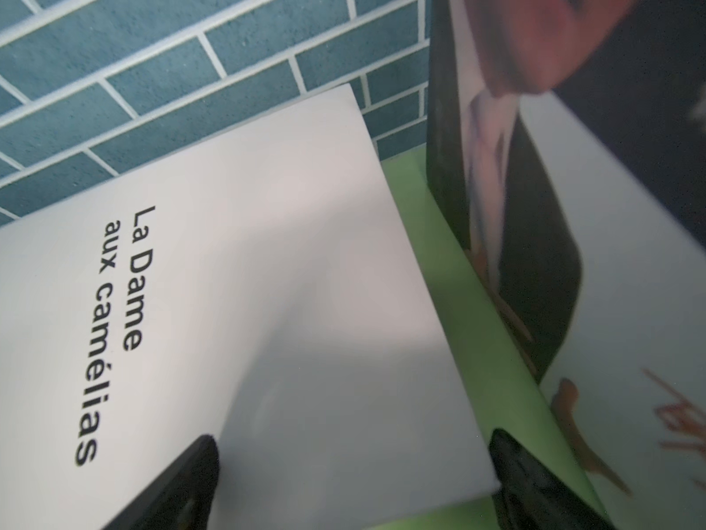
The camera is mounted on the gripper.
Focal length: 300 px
1. Which is the more distant of the point at [184, 509] and the point at [198, 83]?
(a) the point at [184, 509] (b) the point at [198, 83]
(b)
2. Is the point at [163, 291] in front of the point at [153, 79], as seen from the camera?
(a) No (b) Yes
(b)
3. Is the point at [271, 214] more remote from the camera than the point at [301, 30]?
(a) No (b) Yes
(a)
